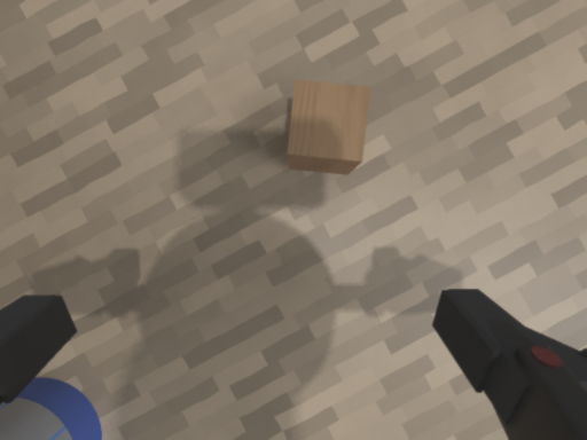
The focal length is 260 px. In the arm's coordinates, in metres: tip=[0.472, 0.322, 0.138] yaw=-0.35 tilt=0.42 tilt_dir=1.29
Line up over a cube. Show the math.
Cube: pixel (327, 126)
Where the gripper would land: (272, 273)
Offset right in the image ≈ 0.025 m
Offset up in the image ≈ 0.063 m
Image right, in the arm's axes = (cos(yaw), sin(yaw)) = (cos(-0.35), sin(-0.35)) = (0.939, -0.343)
Image up, in the arm's axes = (-sin(yaw), cos(yaw)) = (0.343, 0.939)
Move = offset right · image right + offset up · image up = 0.025 · (0.939, -0.343) + 0.063 · (0.343, 0.939) = (0.045, 0.051) m
Goal = tip + move = (0.472, 0.322) + (0.045, 0.051) = (0.517, 0.373) m
Distance to move = √(0.045² + 0.051²) = 0.068 m
Lined up before the move (within 0.02 m)? 0.068 ≥ 0.02, so no
